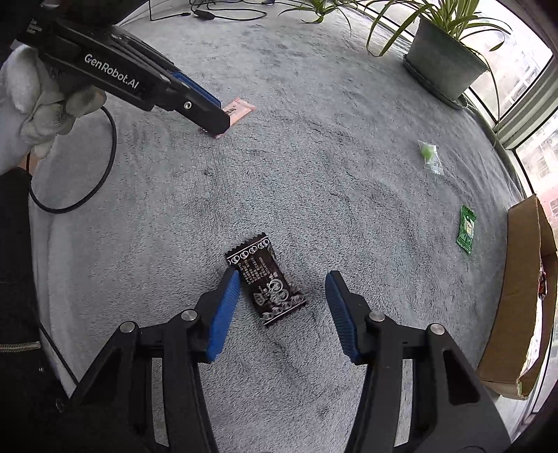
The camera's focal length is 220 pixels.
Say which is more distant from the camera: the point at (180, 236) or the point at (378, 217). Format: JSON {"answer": "point at (378, 217)"}
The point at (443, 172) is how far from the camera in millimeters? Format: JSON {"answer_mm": 176}
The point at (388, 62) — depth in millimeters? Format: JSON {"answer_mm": 255}
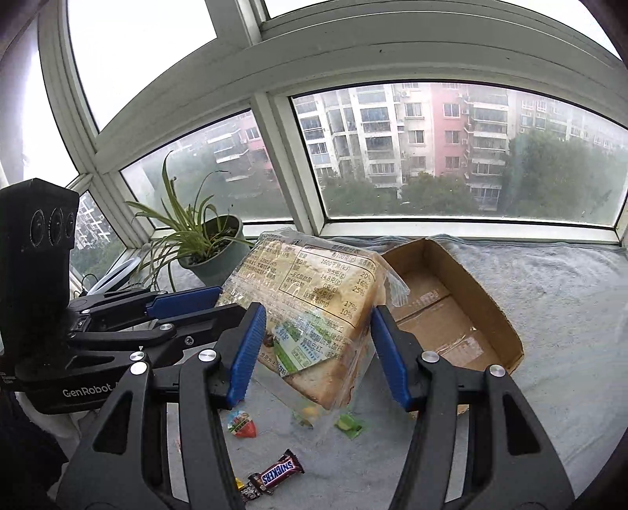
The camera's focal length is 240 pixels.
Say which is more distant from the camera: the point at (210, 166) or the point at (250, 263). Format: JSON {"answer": "point at (210, 166)"}
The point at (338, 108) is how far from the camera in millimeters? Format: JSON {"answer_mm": 362}
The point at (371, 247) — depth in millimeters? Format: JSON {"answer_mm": 477}
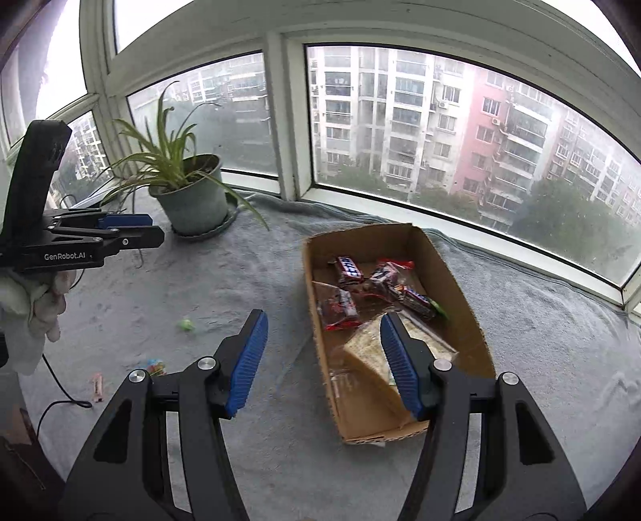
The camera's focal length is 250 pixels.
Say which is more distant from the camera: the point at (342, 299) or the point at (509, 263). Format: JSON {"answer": "point at (509, 263)"}
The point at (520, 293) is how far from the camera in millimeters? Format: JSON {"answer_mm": 309}
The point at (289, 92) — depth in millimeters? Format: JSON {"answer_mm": 329}
